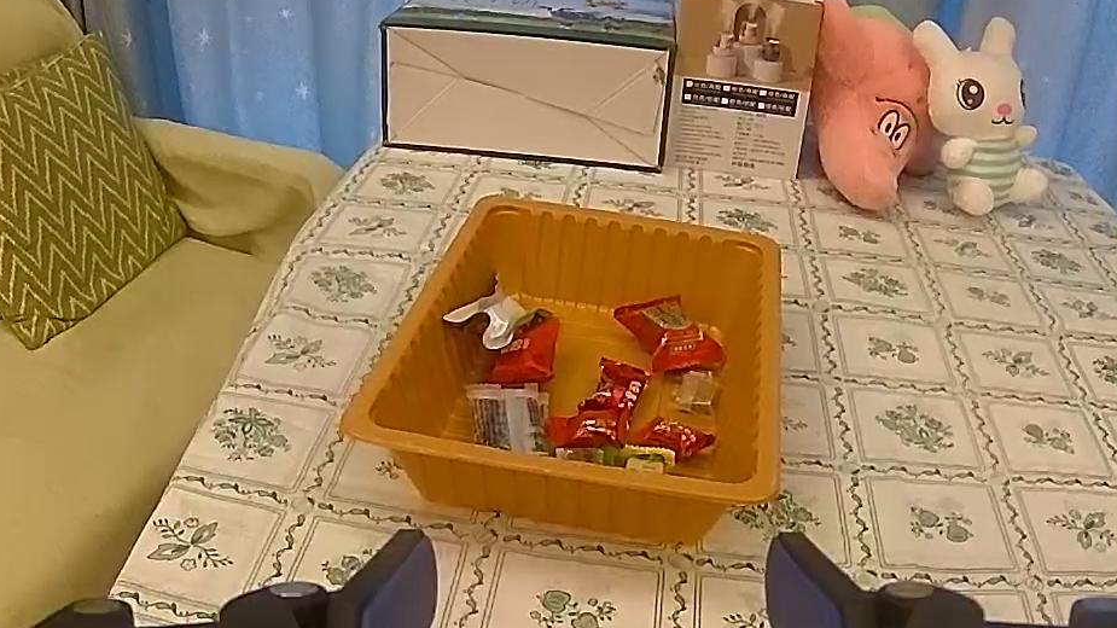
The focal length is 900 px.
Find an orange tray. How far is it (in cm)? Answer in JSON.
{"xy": [626, 238], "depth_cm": 63.5}
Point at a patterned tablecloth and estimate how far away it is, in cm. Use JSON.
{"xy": [988, 413], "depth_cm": 58.0}
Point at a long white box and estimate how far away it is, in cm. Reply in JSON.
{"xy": [523, 93], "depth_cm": 82.6}
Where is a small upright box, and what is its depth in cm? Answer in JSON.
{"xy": [746, 69], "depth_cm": 81.9}
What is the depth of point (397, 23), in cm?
80.0
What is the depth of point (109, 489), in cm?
90.8
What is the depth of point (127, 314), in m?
1.174
